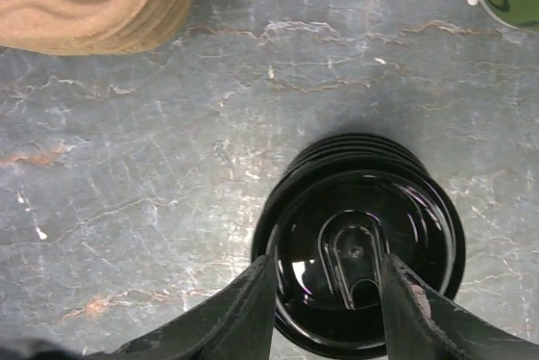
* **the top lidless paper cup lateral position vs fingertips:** 0.077 meters right
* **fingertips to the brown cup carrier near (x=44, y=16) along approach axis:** 0.069 meters
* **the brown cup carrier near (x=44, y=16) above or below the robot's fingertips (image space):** above
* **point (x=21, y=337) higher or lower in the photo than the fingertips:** lower
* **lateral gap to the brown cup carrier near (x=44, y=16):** 0.101 meters left
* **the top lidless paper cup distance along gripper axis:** 0.081 meters
